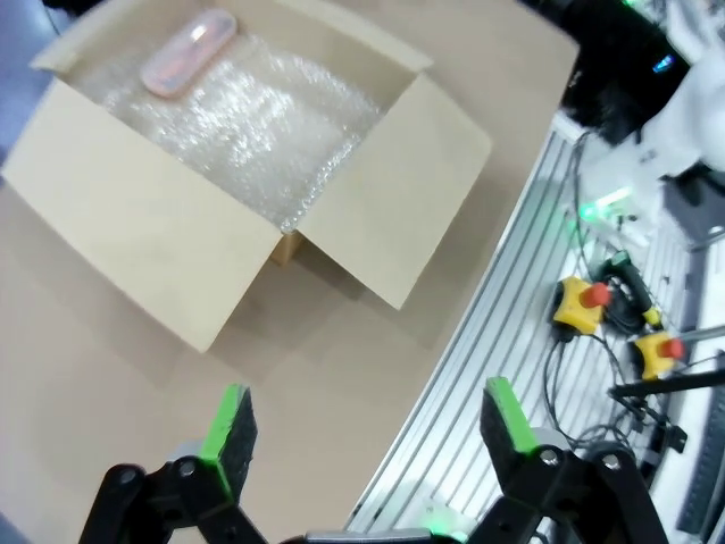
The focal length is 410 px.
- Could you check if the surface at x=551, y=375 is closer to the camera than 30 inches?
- Yep.
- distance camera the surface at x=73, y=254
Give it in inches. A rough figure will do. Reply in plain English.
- That's 16 inches.
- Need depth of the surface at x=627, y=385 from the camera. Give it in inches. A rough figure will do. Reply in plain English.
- 23 inches from the camera.
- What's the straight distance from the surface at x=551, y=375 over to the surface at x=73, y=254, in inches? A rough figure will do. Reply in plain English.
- About 29 inches apart.
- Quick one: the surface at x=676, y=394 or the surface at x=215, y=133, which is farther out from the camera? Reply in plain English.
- The surface at x=676, y=394 is more distant.
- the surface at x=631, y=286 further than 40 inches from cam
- Nope.
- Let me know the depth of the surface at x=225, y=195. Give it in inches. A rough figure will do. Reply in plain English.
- 14 inches or so.
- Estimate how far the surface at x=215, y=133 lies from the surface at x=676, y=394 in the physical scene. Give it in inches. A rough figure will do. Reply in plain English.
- It comes to 38 inches.
